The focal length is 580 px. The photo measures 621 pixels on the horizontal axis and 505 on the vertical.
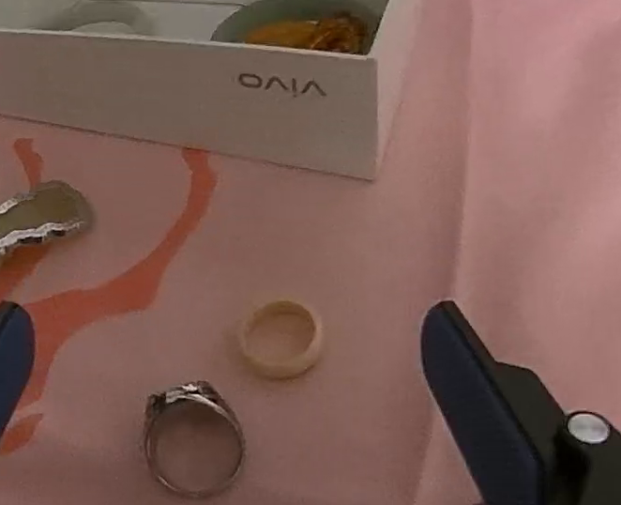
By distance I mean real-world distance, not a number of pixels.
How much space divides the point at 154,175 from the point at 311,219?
0.058 metres

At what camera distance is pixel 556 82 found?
0.648ft

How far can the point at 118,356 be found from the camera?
15.1 cm

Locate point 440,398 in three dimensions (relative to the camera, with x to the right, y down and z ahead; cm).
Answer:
(2.5, 2.8, 10.6)

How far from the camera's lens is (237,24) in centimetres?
22.6

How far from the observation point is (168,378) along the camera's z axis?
0.480 feet

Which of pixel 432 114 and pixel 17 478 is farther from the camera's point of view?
pixel 432 114

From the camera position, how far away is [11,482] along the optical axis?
0.129m

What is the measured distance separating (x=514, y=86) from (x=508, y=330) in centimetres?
9.8

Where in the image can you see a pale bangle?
(106, 22)

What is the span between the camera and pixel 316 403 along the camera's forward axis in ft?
0.459

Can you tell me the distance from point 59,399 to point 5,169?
0.343 ft

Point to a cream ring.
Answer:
(280, 339)

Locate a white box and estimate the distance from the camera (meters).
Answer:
[176, 90], 0.173 meters

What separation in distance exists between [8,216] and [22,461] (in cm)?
8.1

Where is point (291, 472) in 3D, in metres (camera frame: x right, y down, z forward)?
(-0.003, 0.052, 0.130)

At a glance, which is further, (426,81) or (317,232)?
(426,81)

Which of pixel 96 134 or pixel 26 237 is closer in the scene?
pixel 26 237

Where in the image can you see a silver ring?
[195, 437]

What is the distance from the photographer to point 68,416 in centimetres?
14.1

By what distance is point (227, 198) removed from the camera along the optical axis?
18.1 centimetres
